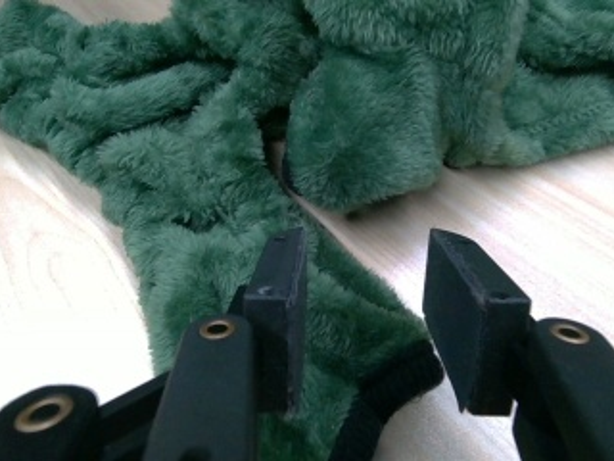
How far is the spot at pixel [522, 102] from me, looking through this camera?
The camera is 6.3 inches from the spot at pixel [522, 102].

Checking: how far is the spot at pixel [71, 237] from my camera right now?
6.3 inches from the camera.

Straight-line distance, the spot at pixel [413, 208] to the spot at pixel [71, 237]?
That's roughly 5.0 inches.

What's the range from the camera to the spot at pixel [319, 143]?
It's roughly 5.1 inches from the lens.

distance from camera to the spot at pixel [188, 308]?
Around 4.1 inches.

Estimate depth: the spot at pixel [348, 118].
Around 5.0 inches.

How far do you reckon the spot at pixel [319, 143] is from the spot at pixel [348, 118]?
About 0.5 inches apart.

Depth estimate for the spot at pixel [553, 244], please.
That's 5.4 inches.

